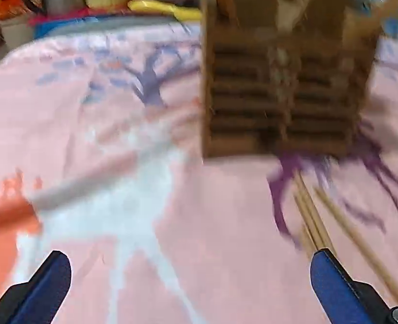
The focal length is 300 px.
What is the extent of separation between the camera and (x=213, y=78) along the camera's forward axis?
0.717 ft

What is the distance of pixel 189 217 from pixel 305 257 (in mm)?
85

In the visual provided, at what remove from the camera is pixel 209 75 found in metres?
0.216

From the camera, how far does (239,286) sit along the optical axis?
0.552ft

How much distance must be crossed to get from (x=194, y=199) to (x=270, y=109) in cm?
9.4

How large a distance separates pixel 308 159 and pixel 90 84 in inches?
11.24

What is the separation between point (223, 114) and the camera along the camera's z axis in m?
0.238

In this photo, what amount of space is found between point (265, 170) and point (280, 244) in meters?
0.074

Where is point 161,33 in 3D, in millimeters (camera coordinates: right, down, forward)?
(-73, -253, 549)

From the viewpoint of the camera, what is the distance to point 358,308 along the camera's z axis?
71 millimetres

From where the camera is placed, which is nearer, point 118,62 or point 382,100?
point 382,100

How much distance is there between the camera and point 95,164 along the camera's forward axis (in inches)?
9.52

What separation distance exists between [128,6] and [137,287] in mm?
865

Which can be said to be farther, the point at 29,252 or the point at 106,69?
the point at 106,69

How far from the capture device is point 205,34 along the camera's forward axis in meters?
0.199

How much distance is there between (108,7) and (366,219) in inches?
35.81

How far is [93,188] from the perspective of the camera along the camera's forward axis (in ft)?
0.730

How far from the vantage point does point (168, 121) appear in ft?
0.975

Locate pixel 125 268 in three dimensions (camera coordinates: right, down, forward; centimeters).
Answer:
(-4.5, 6.6, 17.3)

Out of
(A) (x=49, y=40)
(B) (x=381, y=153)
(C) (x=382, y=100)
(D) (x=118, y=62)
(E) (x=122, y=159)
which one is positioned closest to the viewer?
(E) (x=122, y=159)

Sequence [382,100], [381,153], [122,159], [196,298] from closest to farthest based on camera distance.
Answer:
[196,298], [122,159], [381,153], [382,100]

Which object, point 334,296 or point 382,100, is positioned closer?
point 334,296

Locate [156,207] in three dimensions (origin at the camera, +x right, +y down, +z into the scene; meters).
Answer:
(-0.031, 0.033, 0.212)
